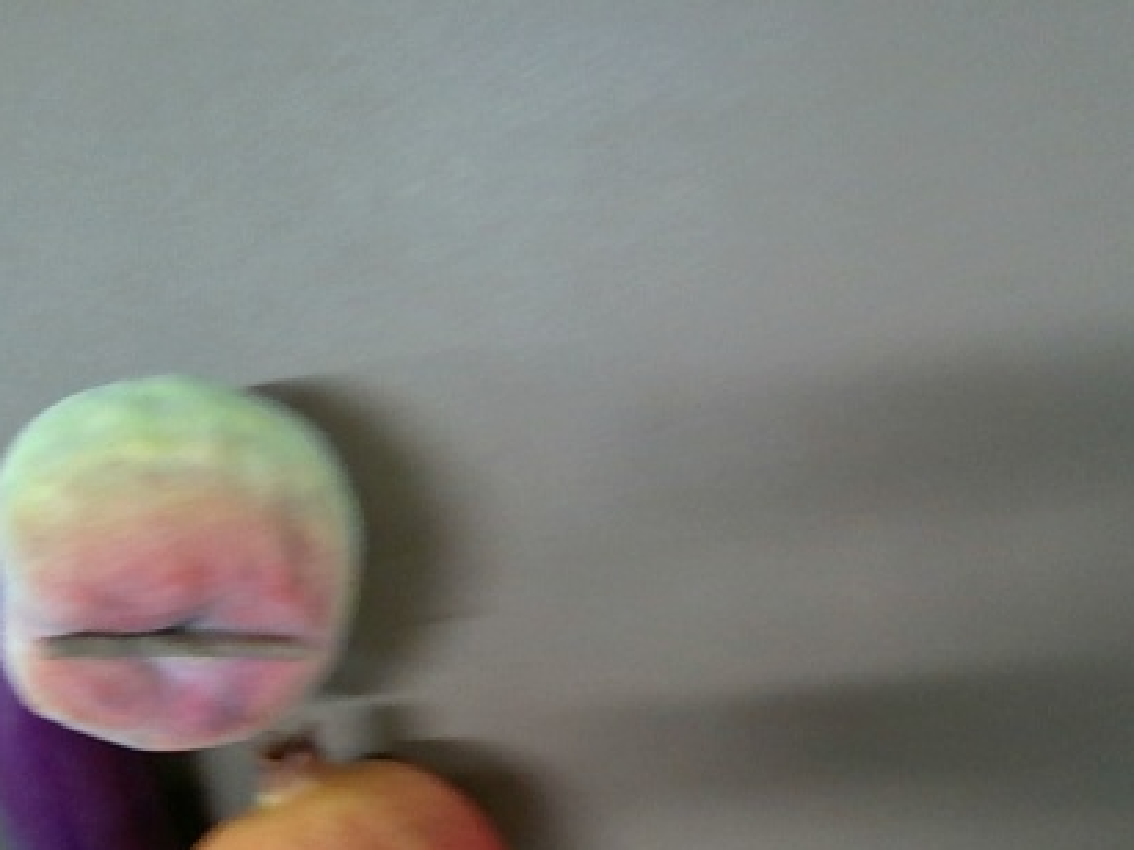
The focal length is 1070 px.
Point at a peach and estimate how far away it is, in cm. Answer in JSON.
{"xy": [169, 517], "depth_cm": 20.3}
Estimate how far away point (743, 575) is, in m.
0.259
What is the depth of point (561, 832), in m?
0.285
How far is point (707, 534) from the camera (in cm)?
25.8
